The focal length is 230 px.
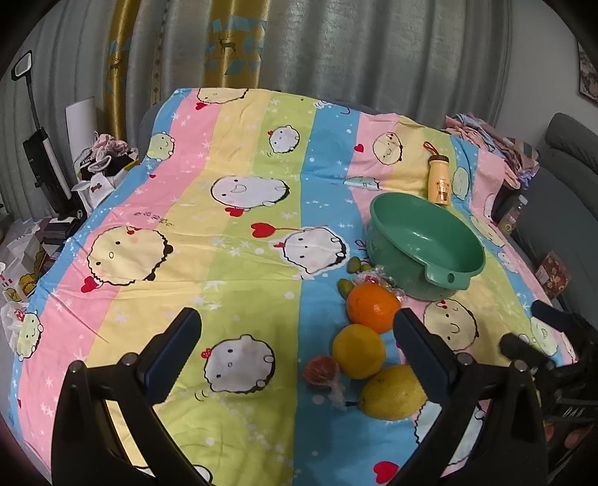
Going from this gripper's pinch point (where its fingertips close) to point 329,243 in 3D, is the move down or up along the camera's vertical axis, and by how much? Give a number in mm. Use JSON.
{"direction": "up", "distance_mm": 36}

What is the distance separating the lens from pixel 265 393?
181mm

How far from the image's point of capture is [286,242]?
1.167ft

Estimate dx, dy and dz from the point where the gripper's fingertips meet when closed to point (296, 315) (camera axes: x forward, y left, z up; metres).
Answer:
(0.129, 0.004, -0.048)

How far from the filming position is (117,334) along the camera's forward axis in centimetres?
19.0

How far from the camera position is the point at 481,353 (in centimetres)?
21.9

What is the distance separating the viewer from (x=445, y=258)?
0.362m

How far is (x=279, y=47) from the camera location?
2.187 ft

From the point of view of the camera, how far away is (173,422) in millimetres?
135

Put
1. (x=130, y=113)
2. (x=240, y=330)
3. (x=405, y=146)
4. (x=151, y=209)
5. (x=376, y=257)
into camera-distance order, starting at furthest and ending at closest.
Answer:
(x=130, y=113)
(x=405, y=146)
(x=151, y=209)
(x=376, y=257)
(x=240, y=330)

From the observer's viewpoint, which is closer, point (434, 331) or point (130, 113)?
point (434, 331)

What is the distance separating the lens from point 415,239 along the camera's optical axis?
398mm

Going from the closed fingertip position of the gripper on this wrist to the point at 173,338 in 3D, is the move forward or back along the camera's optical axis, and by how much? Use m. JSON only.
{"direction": "back", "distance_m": 0.053}

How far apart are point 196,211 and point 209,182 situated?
0.117m

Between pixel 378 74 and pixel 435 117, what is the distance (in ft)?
1.305

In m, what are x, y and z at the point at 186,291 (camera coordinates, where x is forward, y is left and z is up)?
(0.257, 0.142, -0.059)

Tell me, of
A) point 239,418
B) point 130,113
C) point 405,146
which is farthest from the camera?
point 130,113

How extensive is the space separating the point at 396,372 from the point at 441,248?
295mm

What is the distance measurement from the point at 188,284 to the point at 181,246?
0.250ft

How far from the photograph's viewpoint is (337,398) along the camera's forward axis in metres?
0.169

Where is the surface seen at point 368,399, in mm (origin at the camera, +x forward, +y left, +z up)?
(158, -59, -133)

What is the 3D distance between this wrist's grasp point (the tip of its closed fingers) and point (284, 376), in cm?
11.9

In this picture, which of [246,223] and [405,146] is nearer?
[246,223]

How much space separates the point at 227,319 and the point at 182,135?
50.3 cm

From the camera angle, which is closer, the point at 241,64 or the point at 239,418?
the point at 239,418

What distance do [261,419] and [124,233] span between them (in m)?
0.344

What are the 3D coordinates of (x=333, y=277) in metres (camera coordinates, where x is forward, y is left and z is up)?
(0.311, -0.046, -0.046)
